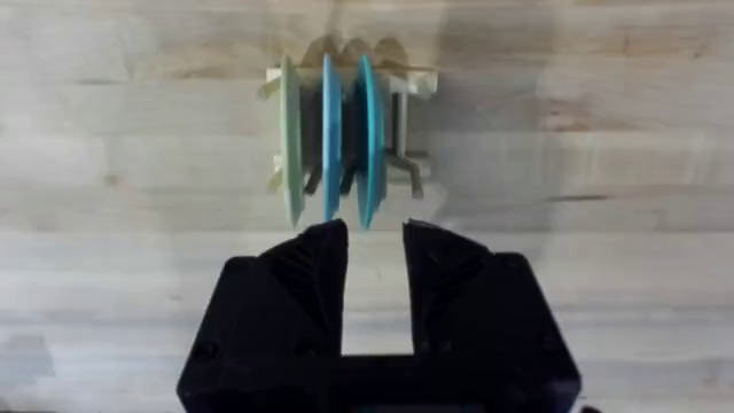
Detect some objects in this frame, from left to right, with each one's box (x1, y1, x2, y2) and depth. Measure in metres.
- light green plate: [280, 56, 305, 226]; 0.243 m
- light blue plate: [322, 54, 342, 220]; 0.235 m

